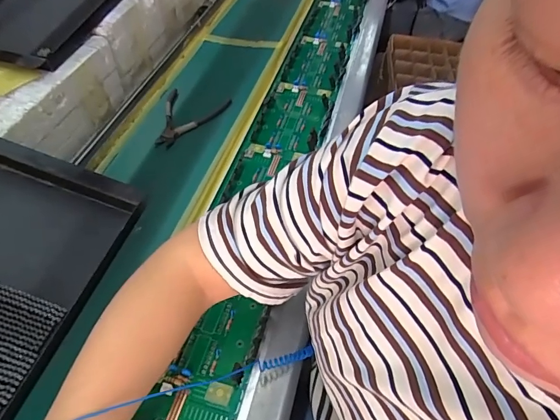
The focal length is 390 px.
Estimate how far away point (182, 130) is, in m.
0.644
